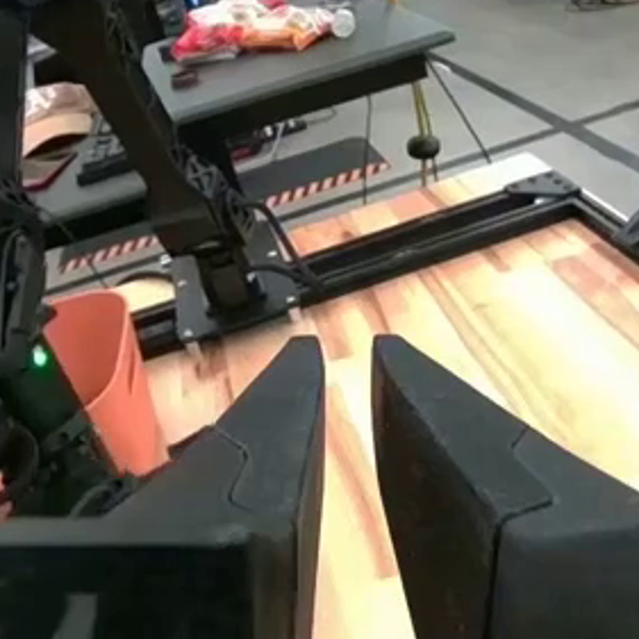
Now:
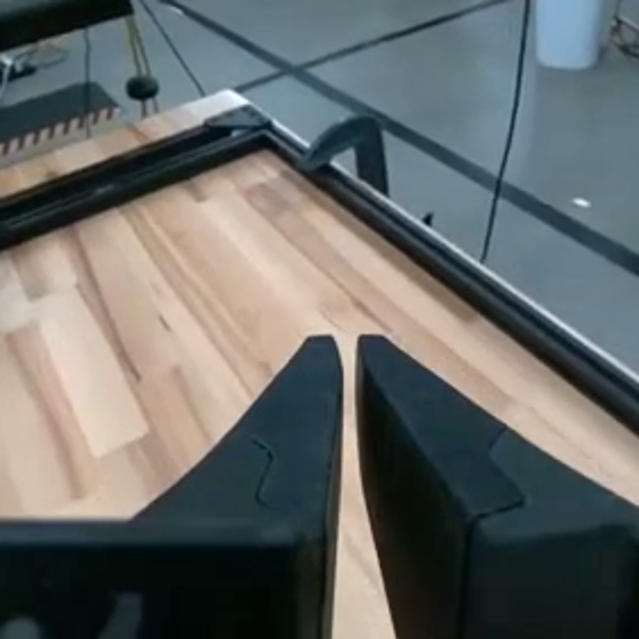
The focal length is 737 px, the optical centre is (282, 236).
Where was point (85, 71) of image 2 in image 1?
[357, 128]
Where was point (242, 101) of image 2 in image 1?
[543, 166]
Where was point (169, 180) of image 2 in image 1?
[468, 247]
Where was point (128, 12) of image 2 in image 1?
[422, 76]
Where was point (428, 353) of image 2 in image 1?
out of view
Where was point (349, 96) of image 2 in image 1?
[634, 155]
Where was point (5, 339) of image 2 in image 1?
hidden
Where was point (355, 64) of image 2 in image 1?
out of view
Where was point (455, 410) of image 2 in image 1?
on the gripper
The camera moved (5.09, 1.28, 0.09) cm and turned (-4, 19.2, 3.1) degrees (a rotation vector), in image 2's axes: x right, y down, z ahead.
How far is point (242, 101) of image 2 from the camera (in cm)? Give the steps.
In image 1: (543, 166)
Lens distortion: small
With the camera's turn undone = (543, 166) rotated by (4, -19.2, -3.1) degrees = (282, 112)
Shift in x = 282 - 242 = 40 px
Pixels from centre = 282 - 282 = 0 px
Depth = (focal length · move right - pixels from centre · move ahead) / shift = (737 · 5.09 - 0 · 0.09) / 40 = (3751.33 - 0) / 40 = 3751.33 / 40 = 93.8 cm
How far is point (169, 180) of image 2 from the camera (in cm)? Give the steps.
In image 1: (468, 247)
Lens distortion: small
With the camera's turn undone = (468, 247) rotated by (4, -19.2, -3.1) degrees = (216, 192)
Shift in x = 216 - 169 = 47 px
Pixels from centre = 216 - 282 = -66 px
Depth = (focal length · move right - pixels from centre · move ahead) / shift = (737 · 5.09 - (-66) · 0.09) / 47 = (3751.33 - (-5.94)) / 47 = 3757.27 / 47 = 79.9 cm
